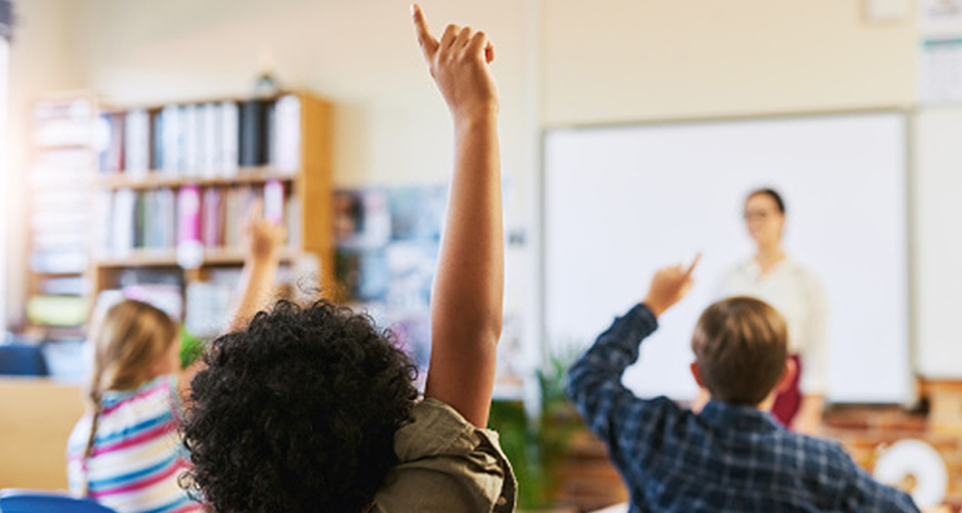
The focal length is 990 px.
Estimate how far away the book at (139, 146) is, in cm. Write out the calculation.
Edges: (137, 108), (137, 175)
Actual size ≈ 34.1 cm
Apparent size = 175 - 108 = 67 px
Depth = focal length × actual size / apparent size = 990 × 34.1 / 67 = 503.9 cm
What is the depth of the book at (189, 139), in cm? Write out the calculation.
Edges: (190, 104), (189, 175)
Actual size ≈ 35.8 cm
Apparent size = √((190 - 189)² + (175 - 104)²) = 71 px
Depth = focal length × actual size / apparent size = 990 × 35.8 / 71 = 499.2 cm
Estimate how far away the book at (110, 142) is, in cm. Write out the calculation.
Edges: (110, 113), (109, 172)
Actual size ≈ 31.3 cm
Apparent size = √((110 - 109)² + (172 - 113)²) = 59 px
Depth = focal length × actual size / apparent size = 990 × 31.3 / 59 = 525.2 cm
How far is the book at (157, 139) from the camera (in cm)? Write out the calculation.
Edges: (157, 109), (157, 170)
Actual size ≈ 31.5 cm
Apparent size = 170 - 109 = 61 px
Depth = focal length × actual size / apparent size = 990 × 31.5 / 61 = 511.2 cm
